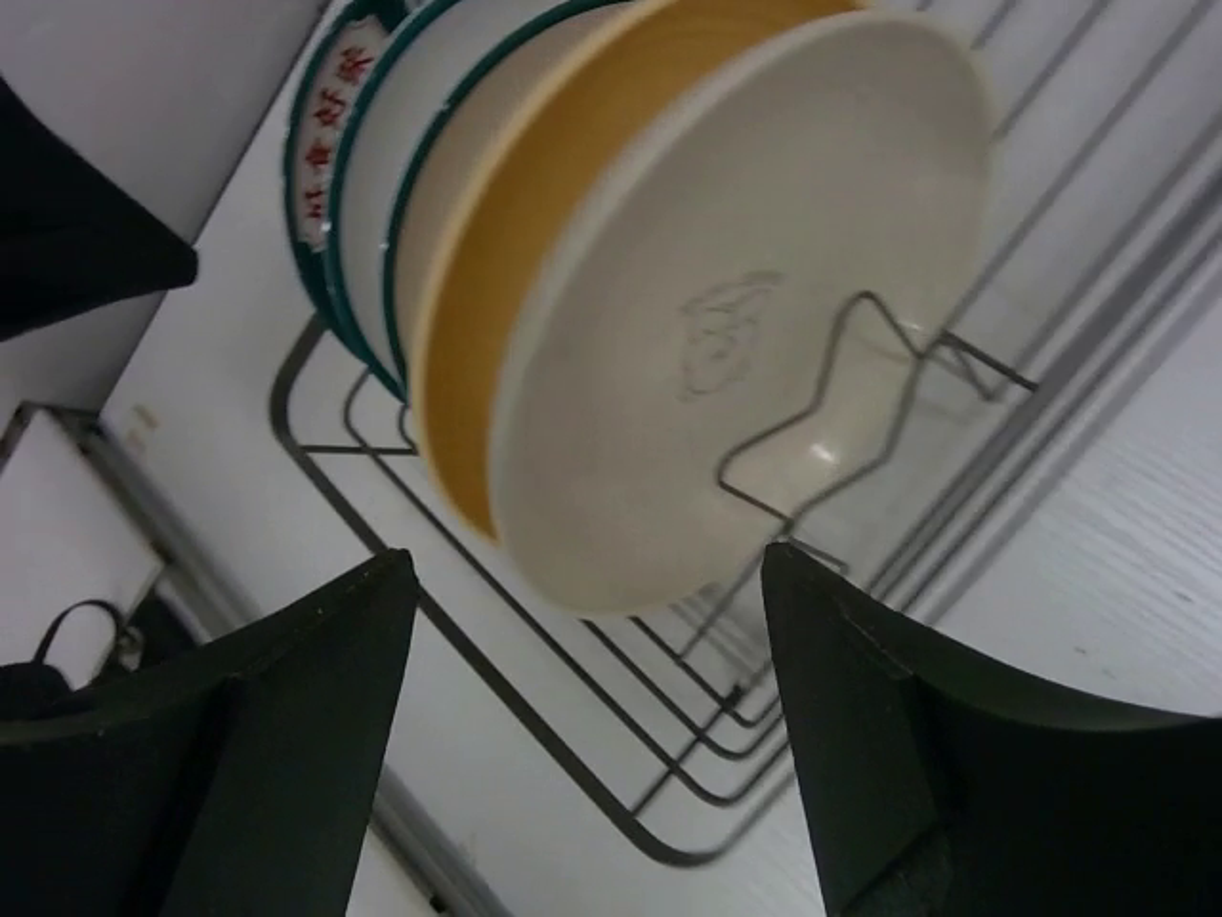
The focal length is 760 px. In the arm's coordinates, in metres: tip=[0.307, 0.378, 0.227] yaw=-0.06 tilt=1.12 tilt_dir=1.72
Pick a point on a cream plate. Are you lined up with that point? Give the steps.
Cream plate: pixel (816, 176)
Going straight down, the gripper lands at: (784, 591)
Error right in the picture: about 0.042 m
Error up in the picture: about 0.103 m
Picture right, in the arm's axes = (cos(yaw), sin(yaw)) = (cos(-0.06), sin(-0.06)) = (0.998, -0.060)
Picture up, in the arm's axes = (-sin(yaw), cos(yaw)) = (0.060, 0.998)
Move = error right * picture right + error up * picture up = 0.042 * (0.998, -0.060) + 0.103 * (0.060, 0.998) = (0.048, 0.100) m
New position = tip + move = (0.307, 0.378) + (0.048, 0.100) = (0.355, 0.478) m
Length of the move = sqrt(0.048^2 + 0.100^2) = 0.111 m
Lined up (within 0.02 m)? 0.111 >= 0.02, so no
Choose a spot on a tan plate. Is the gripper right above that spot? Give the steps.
Tan plate: pixel (663, 46)
Going straight down, the gripper lands at: (784, 591)
Error right in the picture: about 0.016 m, ignoring height (the point only appears left of the landing spot because of the viewpoint)
Error up in the picture: about 0.115 m
Picture right, in the arm's axes = (cos(yaw), sin(yaw)) = (cos(-0.06), sin(-0.06)) = (0.998, -0.060)
Picture up, in the arm's axes = (-sin(yaw), cos(yaw)) = (0.060, 0.998)
Move = error right * picture right + error up * picture up = 0.016 * (0.998, -0.060) + 0.115 * (0.060, 0.998) = (0.023, 0.114) m
New position = tip + move = (0.307, 0.378) + (0.023, 0.114) = (0.330, 0.492) m
Length of the move = sqrt(0.023^2 + 0.114^2) = 0.116 m
Lined up (within 0.02 m)? 0.116 >= 0.02, so no
